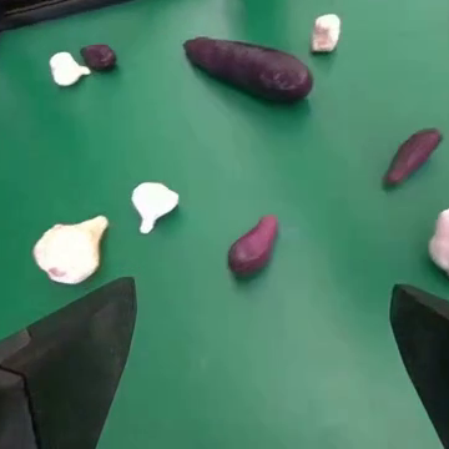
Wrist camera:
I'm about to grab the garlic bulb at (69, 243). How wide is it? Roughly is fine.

It measures about 4 cm.

